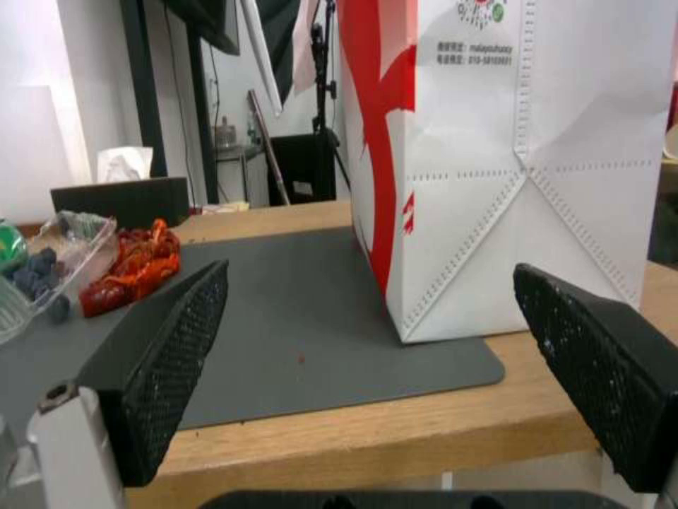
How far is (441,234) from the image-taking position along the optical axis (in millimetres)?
246

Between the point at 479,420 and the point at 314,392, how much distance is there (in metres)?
0.100

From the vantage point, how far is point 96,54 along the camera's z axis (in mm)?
814

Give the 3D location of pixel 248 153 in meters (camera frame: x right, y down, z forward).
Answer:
(-0.560, -0.464, 2.078)

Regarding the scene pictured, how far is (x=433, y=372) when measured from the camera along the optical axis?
9.07 inches

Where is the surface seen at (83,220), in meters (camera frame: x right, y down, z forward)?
(-0.332, -0.033, 0.436)

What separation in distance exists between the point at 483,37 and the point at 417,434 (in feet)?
0.626

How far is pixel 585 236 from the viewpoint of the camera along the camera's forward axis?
0.252 meters

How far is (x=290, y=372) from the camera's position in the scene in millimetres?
245

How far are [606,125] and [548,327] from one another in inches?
7.85

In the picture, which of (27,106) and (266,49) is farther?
(266,49)

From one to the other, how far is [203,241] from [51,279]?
226 mm

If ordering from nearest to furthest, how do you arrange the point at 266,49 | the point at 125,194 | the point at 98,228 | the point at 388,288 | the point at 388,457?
1. the point at 388,457
2. the point at 388,288
3. the point at 98,228
4. the point at 125,194
5. the point at 266,49

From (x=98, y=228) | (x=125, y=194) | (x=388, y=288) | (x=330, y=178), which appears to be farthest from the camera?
(x=330, y=178)

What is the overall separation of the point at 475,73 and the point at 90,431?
242 mm

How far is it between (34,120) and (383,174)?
82.8 cm

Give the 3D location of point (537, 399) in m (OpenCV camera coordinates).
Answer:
(0.117, 0.065, 0.202)

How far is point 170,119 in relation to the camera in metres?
1.103

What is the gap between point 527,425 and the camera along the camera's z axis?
0.619 ft

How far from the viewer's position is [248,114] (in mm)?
2678

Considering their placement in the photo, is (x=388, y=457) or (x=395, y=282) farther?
(x=395, y=282)

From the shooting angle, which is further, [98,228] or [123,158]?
[123,158]

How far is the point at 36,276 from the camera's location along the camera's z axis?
431 mm
